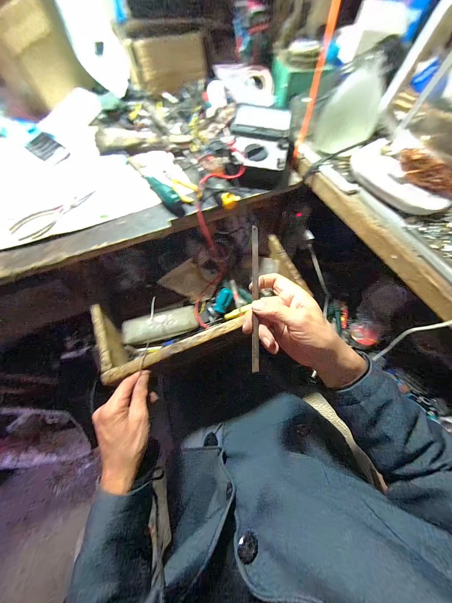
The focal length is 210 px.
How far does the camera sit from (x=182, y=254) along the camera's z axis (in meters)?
0.489

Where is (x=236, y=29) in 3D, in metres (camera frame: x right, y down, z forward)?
(0.021, -0.558, 0.436)

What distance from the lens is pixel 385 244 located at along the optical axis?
34.6 centimetres

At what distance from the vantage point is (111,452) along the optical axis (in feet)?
0.915

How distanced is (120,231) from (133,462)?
1.132ft

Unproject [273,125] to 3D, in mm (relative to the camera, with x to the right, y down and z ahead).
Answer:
(93, -346, 417)

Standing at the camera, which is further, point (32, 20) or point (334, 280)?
point (334, 280)

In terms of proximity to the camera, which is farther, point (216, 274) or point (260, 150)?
point (216, 274)

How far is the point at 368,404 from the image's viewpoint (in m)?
0.270

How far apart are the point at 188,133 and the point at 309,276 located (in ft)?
1.538

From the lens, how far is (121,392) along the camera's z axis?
31.3 cm

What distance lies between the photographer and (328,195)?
0.413 m

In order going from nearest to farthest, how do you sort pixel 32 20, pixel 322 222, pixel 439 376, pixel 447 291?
pixel 447 291 < pixel 32 20 < pixel 439 376 < pixel 322 222

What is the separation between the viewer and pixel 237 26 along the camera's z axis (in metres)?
0.432

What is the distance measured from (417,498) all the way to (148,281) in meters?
0.509

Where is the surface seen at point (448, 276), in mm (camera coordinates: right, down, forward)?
(320, -36, 306)

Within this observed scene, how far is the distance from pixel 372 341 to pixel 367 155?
470 mm

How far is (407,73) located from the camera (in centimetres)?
31.1

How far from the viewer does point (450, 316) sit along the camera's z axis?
0.989ft

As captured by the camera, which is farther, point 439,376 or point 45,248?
point 439,376

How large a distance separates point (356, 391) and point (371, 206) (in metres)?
0.304

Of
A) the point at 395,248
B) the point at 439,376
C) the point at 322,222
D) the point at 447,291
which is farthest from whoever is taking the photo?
the point at 322,222

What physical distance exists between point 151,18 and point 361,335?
88.7 cm
